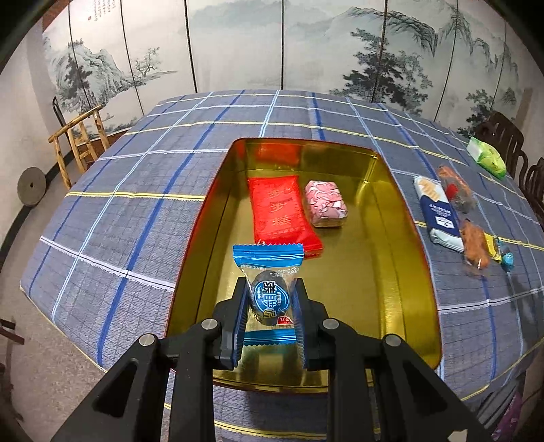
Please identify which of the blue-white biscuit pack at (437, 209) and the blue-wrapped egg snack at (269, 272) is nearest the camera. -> the blue-wrapped egg snack
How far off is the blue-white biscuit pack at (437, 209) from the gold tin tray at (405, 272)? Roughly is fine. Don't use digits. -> one hundred twenty-eight millimetres
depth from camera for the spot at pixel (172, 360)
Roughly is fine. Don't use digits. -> sixty-two millimetres
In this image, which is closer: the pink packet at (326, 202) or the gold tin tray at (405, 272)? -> the gold tin tray
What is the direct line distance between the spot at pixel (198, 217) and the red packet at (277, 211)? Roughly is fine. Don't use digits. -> eighty millimetres
